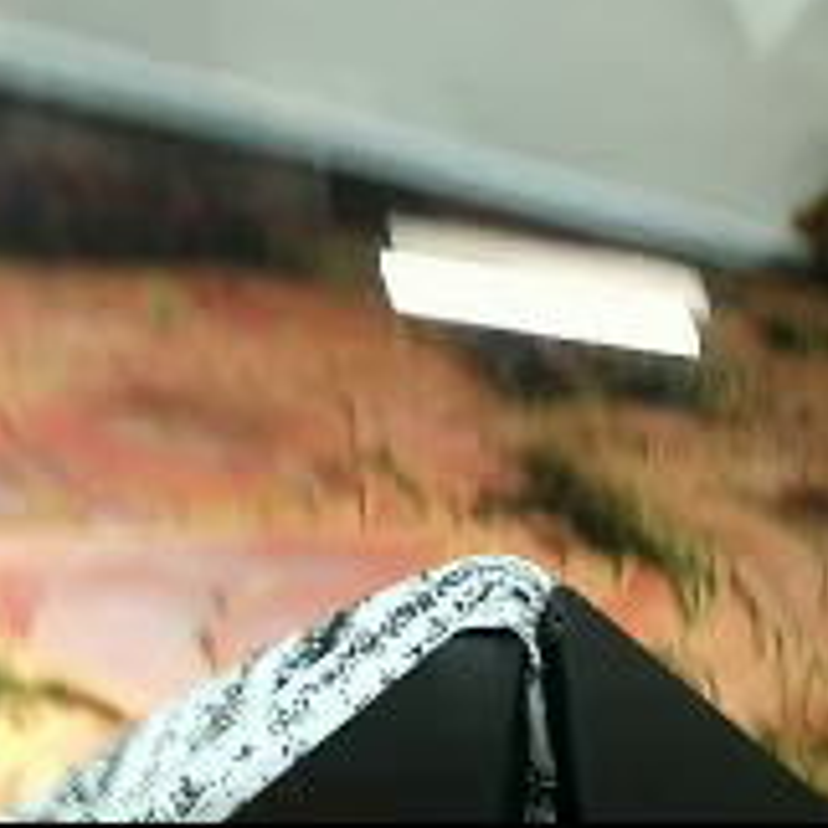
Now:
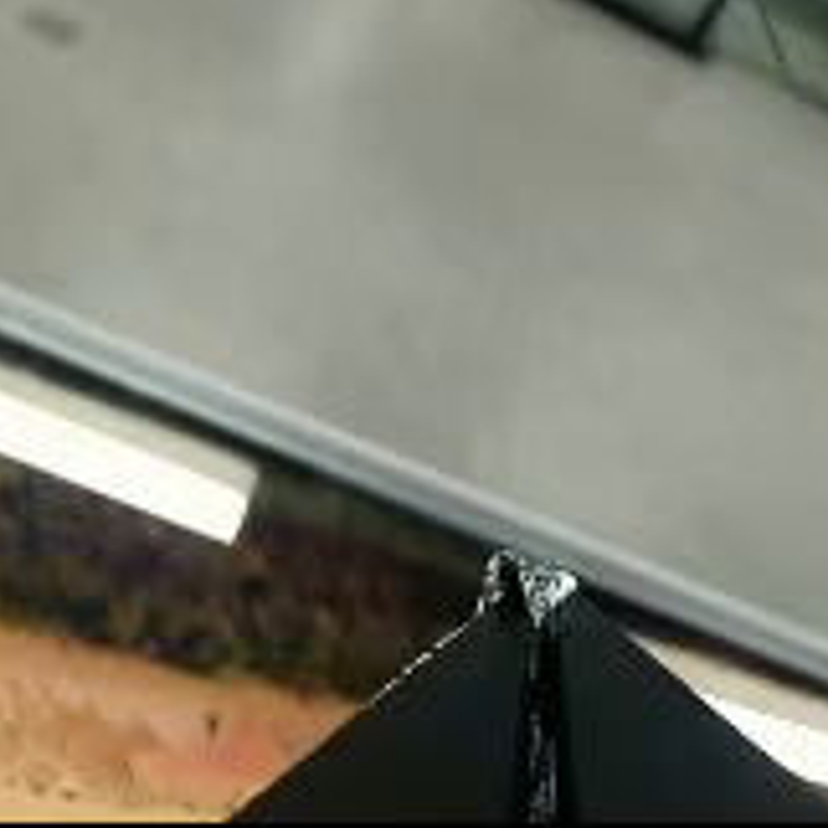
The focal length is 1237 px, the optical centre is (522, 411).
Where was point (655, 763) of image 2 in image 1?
on the gripper
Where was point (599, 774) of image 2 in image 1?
on the gripper
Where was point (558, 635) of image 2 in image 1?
on the gripper
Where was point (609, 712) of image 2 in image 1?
on the gripper
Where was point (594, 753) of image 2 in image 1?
on the gripper
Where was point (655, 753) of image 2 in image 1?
on the gripper
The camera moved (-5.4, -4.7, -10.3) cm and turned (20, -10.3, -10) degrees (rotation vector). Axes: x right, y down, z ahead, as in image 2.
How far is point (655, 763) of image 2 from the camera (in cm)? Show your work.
Match in image 1: it moves with the camera, so can't triangulate
Estimated depth ≈ 10.8 cm
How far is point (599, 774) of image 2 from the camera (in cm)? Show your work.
Match in image 1: it moves with the camera, so can't triangulate
Estimated depth ≈ 11.1 cm
